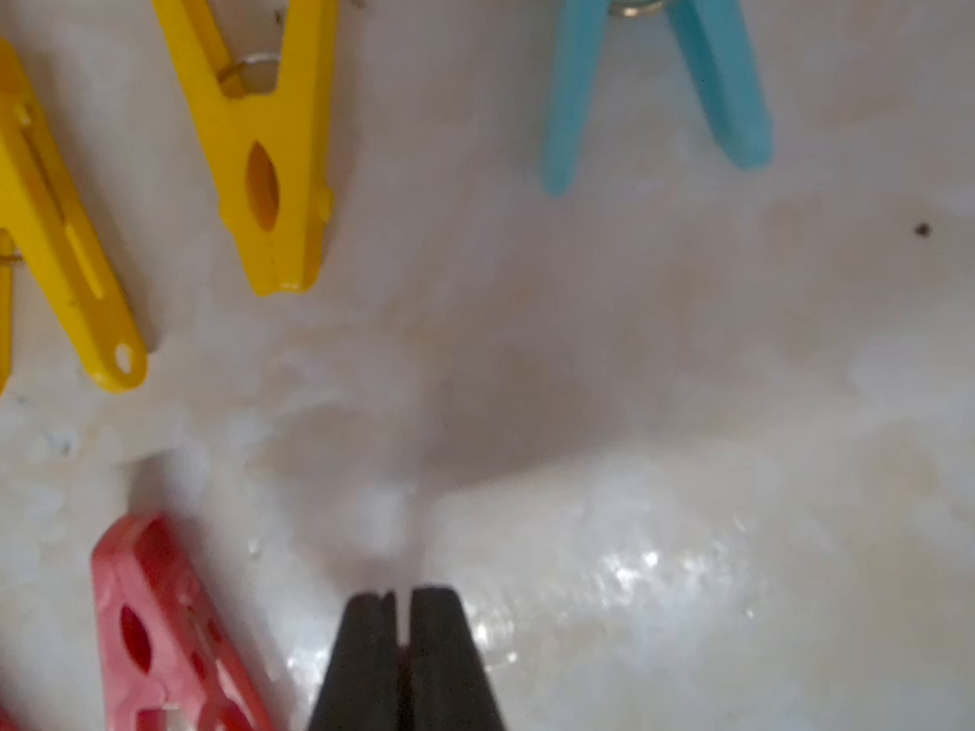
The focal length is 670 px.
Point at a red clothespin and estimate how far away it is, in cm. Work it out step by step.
Pixel: (166, 654)
Edges: (105, 696), (252, 681)
Size in the image = √((252 − 105)² + (696 − 681)²) = 148 px
Physical size ≈ 2.5 cm
Distance = focal length × physical size ÷ size in the image = 670 × 2.5 ÷ 148 = 11.3 cm
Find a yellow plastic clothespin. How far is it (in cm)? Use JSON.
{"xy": [266, 134], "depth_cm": 9.6}
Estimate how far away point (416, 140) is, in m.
0.105
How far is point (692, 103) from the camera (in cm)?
10.1
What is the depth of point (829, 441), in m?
0.107
